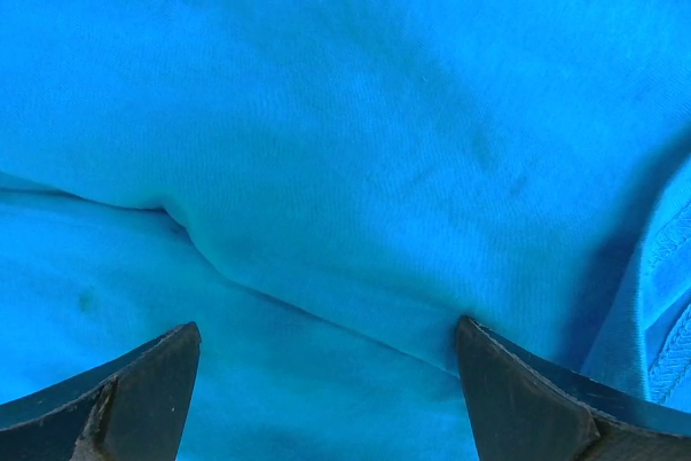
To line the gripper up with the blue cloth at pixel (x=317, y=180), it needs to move 2 millimeters left.
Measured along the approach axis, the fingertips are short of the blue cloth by 32 millimeters.
